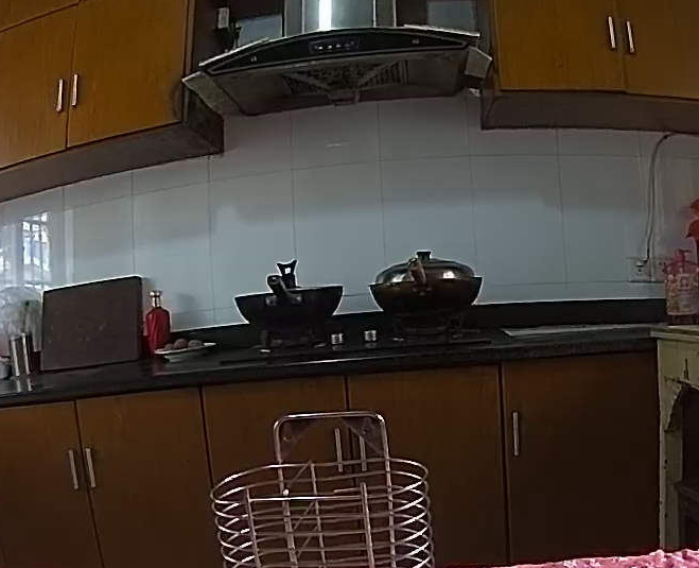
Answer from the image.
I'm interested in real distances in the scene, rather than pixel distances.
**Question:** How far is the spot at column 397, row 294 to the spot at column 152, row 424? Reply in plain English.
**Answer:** Between the spot at column 397, row 294 and the spot at column 152, row 424, the distance is 0.74 metres.

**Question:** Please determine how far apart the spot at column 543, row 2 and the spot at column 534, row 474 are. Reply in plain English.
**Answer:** The vector from the spot at column 543, row 2 to the spot at column 534, row 474 has a length of 1.36 metres.

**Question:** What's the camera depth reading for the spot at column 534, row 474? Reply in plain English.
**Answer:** In this image, the depth of the spot at column 534, row 474 is roughly 1.53 metres.

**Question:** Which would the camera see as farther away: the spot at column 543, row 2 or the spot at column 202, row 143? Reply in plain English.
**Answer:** For the spot at column 543, row 2 versus the spot at column 202, row 143, the deeper object is the spot at column 202, row 143.

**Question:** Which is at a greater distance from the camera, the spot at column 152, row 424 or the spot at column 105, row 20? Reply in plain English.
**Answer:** Of the spot at column 152, row 424 and the spot at column 105, row 20, the one farther from the camera is the spot at column 105, row 20.

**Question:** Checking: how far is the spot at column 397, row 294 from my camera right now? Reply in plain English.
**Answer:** In this image, the depth of the spot at column 397, row 294 is roughly 1.80 metres.

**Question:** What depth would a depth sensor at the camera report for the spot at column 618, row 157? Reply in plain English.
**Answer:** In this image, the depth of the spot at column 618, row 157 is roughly 2.10 metres.

